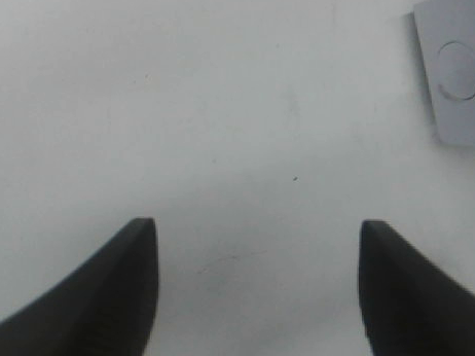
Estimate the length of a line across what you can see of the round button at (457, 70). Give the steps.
Physical size ≈ 3.6 cm
Endpoints: (451, 42), (464, 99)
Apparent size = √((464 − 451)² + (99 − 42)²) = 58 px
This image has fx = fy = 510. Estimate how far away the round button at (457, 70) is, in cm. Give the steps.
Depth = focal length × physical size ÷ apparent size = 510 × 3.6 ÷ 58 = 31.7 cm
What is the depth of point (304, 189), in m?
0.327
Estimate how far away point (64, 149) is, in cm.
27.7
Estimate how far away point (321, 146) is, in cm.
33.1
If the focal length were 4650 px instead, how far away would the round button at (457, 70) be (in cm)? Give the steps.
Depth = focal length × physical size ÷ apparent size = 4650 × 3.6 ÷ 58 = 288.6 cm
